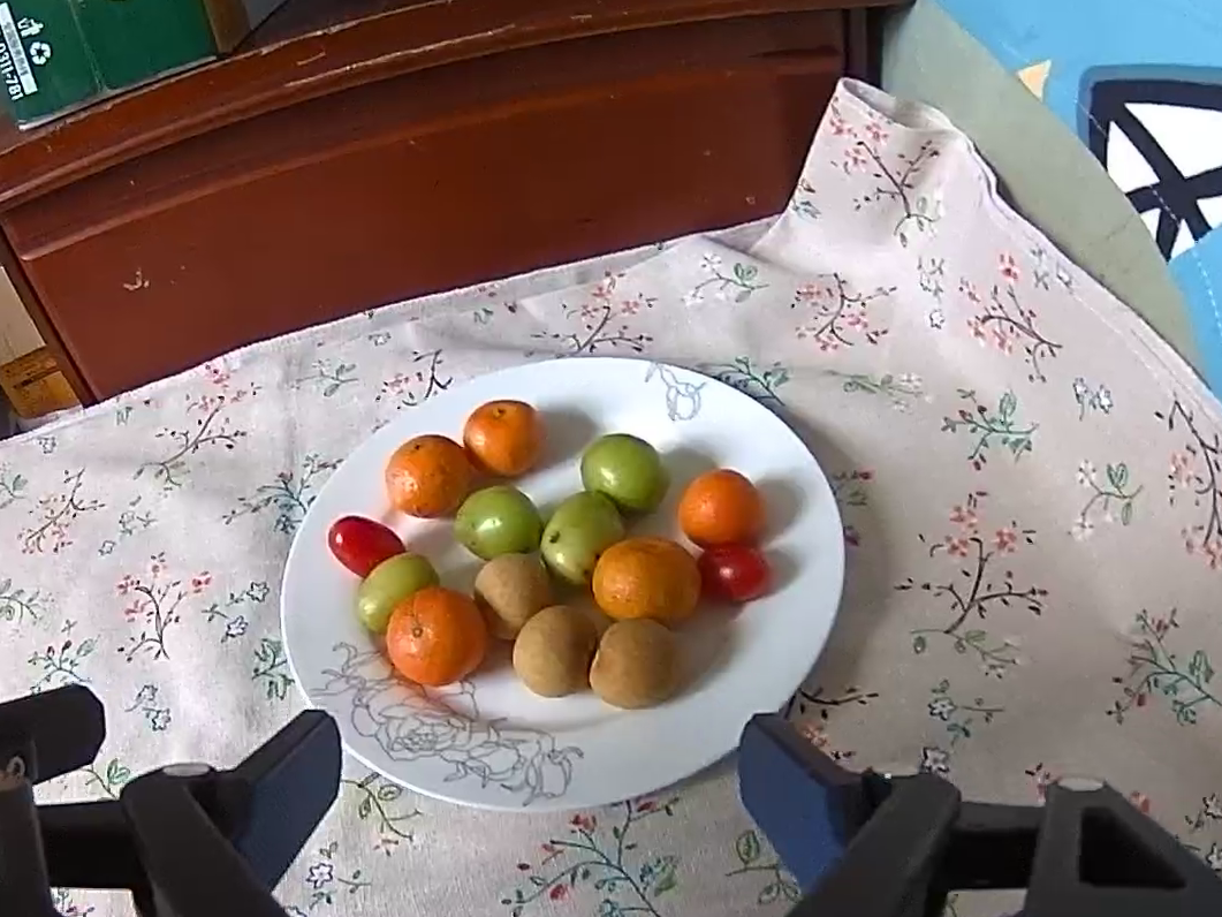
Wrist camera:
1. Which is shorter in length in real life, the tangerine at (640,575) or the white plate at (480,741)?
The tangerine
2. Express, in the camera's frame, the shift needed to bring the tangerine at (640,575) to the location of the small orange at (435,627): left/right, up/down, forward/back. A rough figure will do.
7 cm left; 2 cm down; 0 cm forward
3. The matt woven cloth at (1088,580): which way does the white plate at (480,741) have to move to get there, right or left?
Right
4. Is the small orange at (435,627) too wide to fit between gripper fingers opened all the way to 7 cm? Yes or no?
No
5. In the camera image, is the white plate at (480,741) up or down from the tangerine at (640,575)?
Down
6. The white plate at (480,741) remains still. In the picture, must the matt woven cloth at (1088,580) travel down or up to get to it?
Down
